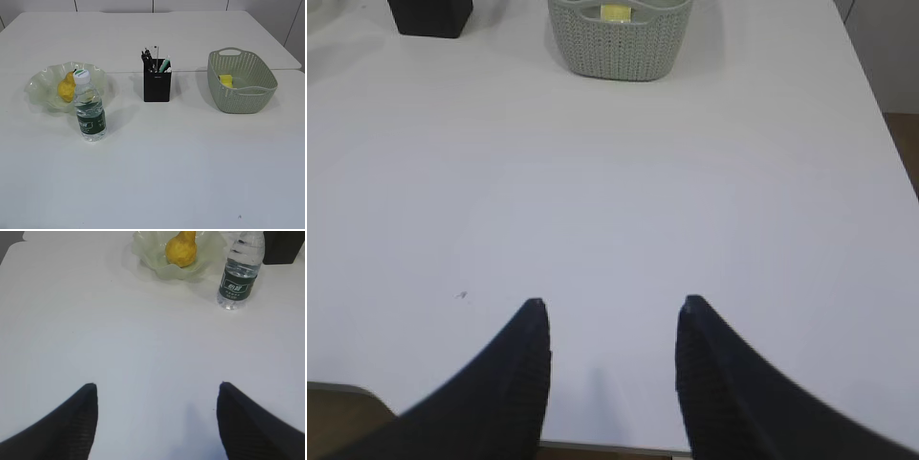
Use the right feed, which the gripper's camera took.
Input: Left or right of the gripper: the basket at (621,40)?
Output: For the basket at (621,40), it's right.
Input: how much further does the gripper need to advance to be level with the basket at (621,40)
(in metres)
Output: Close to 0.407 metres.
